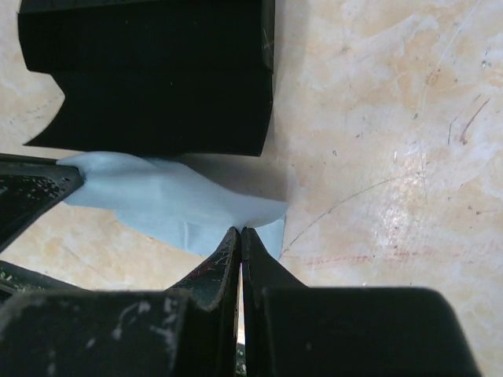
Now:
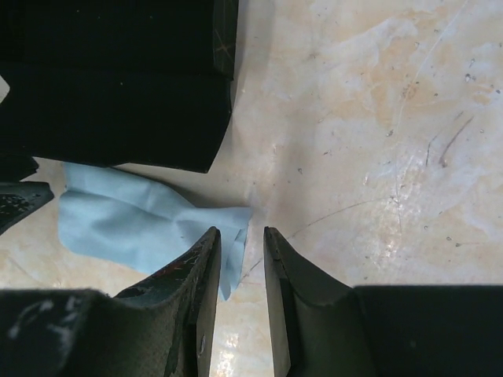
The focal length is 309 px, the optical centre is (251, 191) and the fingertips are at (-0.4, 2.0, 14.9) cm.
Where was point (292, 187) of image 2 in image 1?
[327, 167]
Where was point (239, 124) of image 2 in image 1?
[279, 113]
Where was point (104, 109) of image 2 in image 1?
[156, 108]
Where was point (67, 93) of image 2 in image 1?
[120, 96]
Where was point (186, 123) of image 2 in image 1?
[234, 114]
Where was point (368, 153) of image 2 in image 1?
[396, 135]
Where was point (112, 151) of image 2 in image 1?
[171, 145]
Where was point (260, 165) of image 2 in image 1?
[298, 149]
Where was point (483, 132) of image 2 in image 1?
[499, 111]
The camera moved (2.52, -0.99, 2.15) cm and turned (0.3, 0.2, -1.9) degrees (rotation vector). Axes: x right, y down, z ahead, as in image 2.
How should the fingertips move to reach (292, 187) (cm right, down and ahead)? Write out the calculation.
Match in image 1: (327, 167)
Lens distortion: small
Without the rotation = (327, 167) rotated by (-0.3, -0.2, 1.9) degrees = (327, 171)
Parallax in x = 327 - 292 = 35 px
Pixels from centre = 327 - 251 = 76 px
Depth = (focal length × move right - pixels from centre × move ahead) / parallax = (309 × 2.52 - 76 × 2.15) / 35 = (778.68 - 163.4) / 35 = 615.28 / 35 = 17.6 cm
Right of the camera = (x - centre x) × depth / focal length = (292 - 251) × 17.6 / 309 = 2.3 cm
Down from the camera = (y - centre y) × depth / focal length = (187 - 191) × 17.6 / 309 = -0.2 cm
Offset = (right, down, depth) - fingertips = (2.3, -0.2, 17.6) - (-0.4, 2.0, 14.9) = (2.7, -2.2, 2.7) cm
Would closing now pinch that exact spot? no
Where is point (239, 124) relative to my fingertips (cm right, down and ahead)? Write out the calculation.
Match in image 1: (279, 113)
Lens distortion: small
Without the rotation = (279, 113) rotated by (-0.3, -0.2, 1.9) degrees = (280, 116)
Parallax in x = 280 - 239 = 41 px
Pixels from centre = 280 - 251 = 29 px
Depth = (focal length × move right - pixels from centre × move ahead) / parallax = (309 × 2.52 - 29 × 2.15) / 41 = (778.68 - 62.35) / 41 = 716.33 / 41 = 17.5 cm
Right of the camera = (x - centre x) × depth / focal length = (239 - 251) × 17.5 / 309 = -0.7 cm
Down from the camera = (y - centre y) × depth / focal length = (124 - 191) × 17.5 / 309 = -3.8 cm
Offset = (right, down, depth) - fingertips = (-0.7, -3.8, 17.5) - (-0.4, 2.0, 14.9) = (-0.3, -5.8, 2.6) cm
Would closing now pinch that exact spot? no
